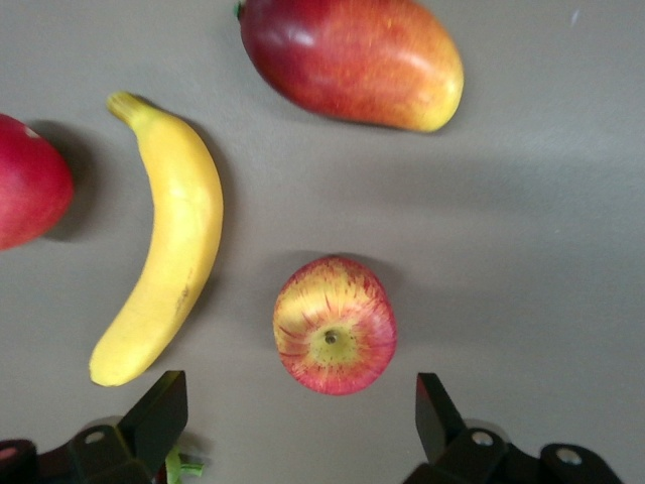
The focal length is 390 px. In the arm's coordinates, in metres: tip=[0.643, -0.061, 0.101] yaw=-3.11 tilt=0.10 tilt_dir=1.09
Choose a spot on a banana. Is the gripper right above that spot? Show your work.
Banana: pixel (161, 261)
Going straight down, the gripper lands at: (309, 351)
Offset right in the image ≈ -0.087 m
Offset up in the image ≈ 0.044 m
Image right, in the arm's axes = (cos(yaw), sin(yaw)) = (cos(-3.11), sin(-3.11)) = (-1.000, -0.032)
Image up, in the arm's axes = (-sin(yaw), cos(yaw)) = (0.032, -1.000)
Move = offset right × image right + offset up × image up = -0.087 × (-1.000, -0.032) + 0.044 × (0.032, -1.000) = (0.088, -0.041) m
Goal = tip + move = (0.643, -0.061) + (0.088, -0.041) = (0.731, -0.102) m
Length of the move = √(0.088² + (-0.041)²) = 0.097 m
Lined up (within 0.02 m)? 0.097 ≥ 0.02, so no
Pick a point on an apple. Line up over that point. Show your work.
Apple: pixel (335, 339)
Going straight down, the gripper lands at: (309, 351)
Offset right in the image ≈ 0.013 m
Offset up in the image ≈ 0.007 m
Image right, in the arm's axes = (cos(yaw), sin(yaw)) = (cos(-3.11), sin(-3.11)) = (-1.000, -0.032)
Image up, in the arm's axes = (-sin(yaw), cos(yaw)) = (0.032, -1.000)
Move = offset right × image right + offset up × image up = 0.013 × (-1.000, -0.032) + 0.007 × (0.032, -1.000) = (-0.013, -0.007) m
Goal = tip + move = (0.643, -0.061) + (-0.013, -0.007) = (0.630, -0.068) m
Length of the move = √((-0.013)² + (-0.007)²) = 0.015 m
Lined up to begin with (within 0.02 m)? 0.015 < 0.02, so yes
